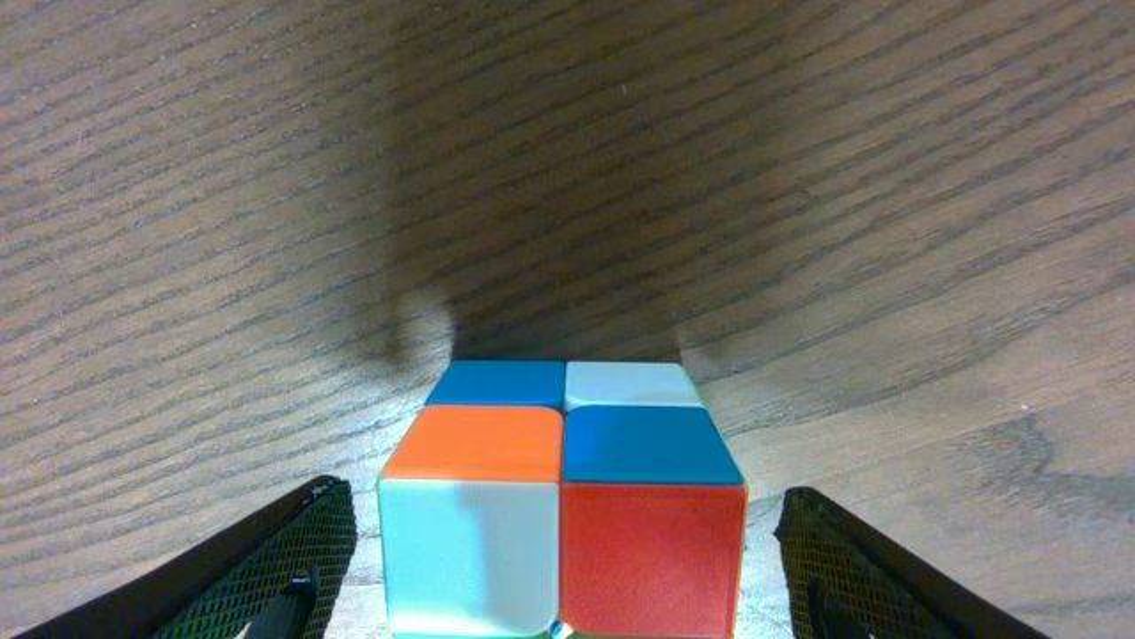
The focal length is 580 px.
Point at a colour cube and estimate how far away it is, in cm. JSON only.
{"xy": [561, 485], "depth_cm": 7.4}
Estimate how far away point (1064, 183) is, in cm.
11.2
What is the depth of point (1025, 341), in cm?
12.0
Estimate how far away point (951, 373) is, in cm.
12.2
